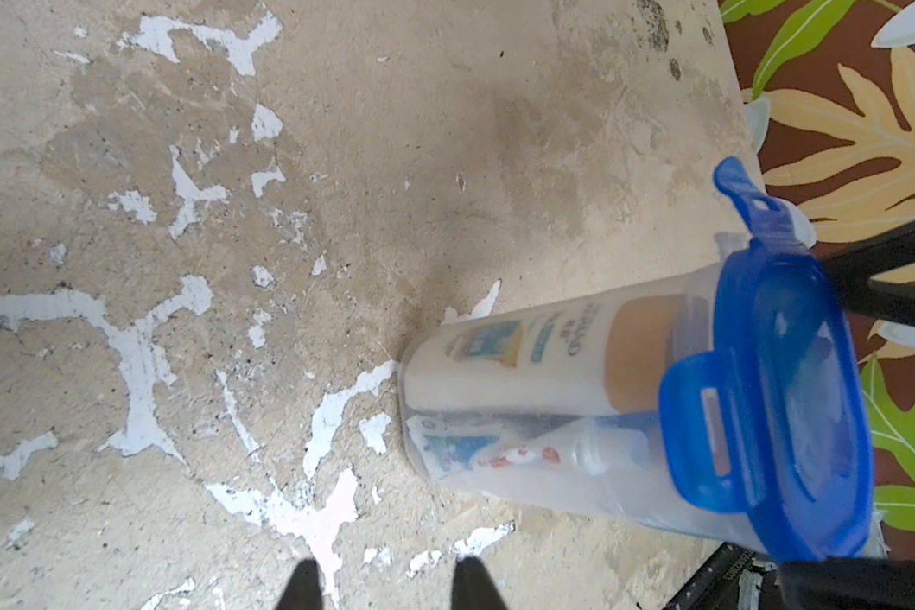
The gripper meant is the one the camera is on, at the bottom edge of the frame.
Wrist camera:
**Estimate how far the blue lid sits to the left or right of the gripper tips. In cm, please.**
right by 8.7 centimetres

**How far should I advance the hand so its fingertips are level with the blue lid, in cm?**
3.9 centimetres

